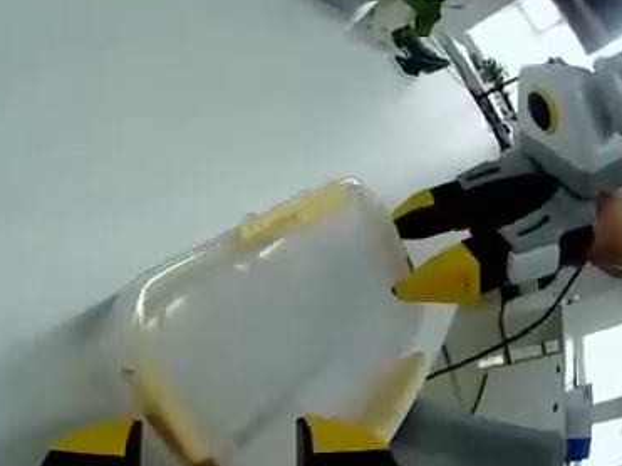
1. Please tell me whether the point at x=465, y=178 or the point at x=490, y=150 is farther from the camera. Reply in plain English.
That's the point at x=490, y=150.
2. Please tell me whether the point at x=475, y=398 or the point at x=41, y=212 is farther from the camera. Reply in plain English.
That's the point at x=475, y=398.
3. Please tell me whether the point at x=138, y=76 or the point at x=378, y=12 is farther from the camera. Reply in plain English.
That's the point at x=378, y=12.
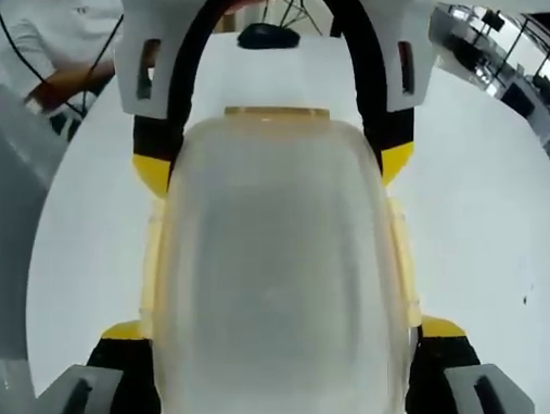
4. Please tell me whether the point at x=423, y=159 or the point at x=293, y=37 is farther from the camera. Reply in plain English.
That's the point at x=293, y=37.
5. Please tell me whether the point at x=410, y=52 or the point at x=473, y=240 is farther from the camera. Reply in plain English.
That's the point at x=473, y=240.
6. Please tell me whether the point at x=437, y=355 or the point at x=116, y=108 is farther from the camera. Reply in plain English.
That's the point at x=116, y=108.
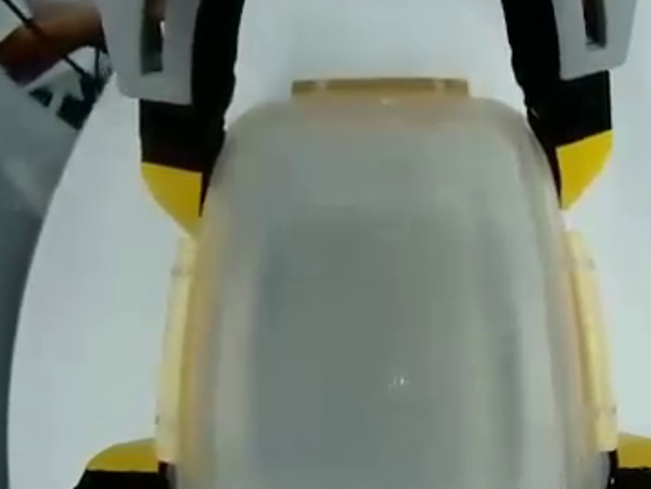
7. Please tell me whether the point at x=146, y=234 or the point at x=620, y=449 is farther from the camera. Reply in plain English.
That's the point at x=146, y=234.
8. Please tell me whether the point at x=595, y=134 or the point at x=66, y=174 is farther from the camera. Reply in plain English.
That's the point at x=66, y=174.
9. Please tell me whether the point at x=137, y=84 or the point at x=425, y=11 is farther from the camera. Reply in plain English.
That's the point at x=425, y=11.
